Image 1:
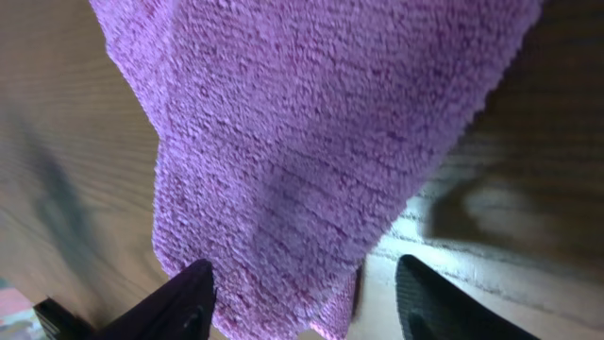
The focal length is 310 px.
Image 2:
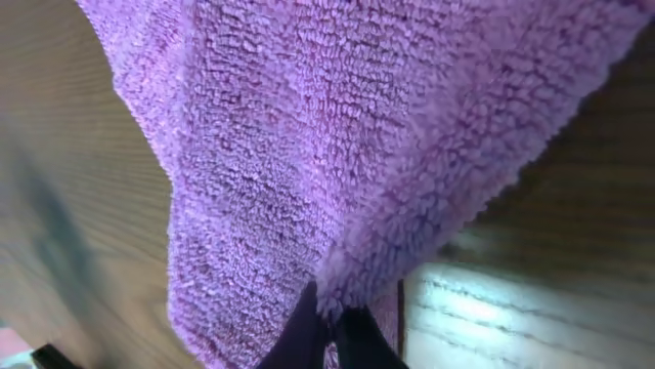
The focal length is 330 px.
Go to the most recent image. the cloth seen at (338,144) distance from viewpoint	3.7 inches
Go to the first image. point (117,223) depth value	9.3 inches
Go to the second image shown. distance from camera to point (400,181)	3.3 inches
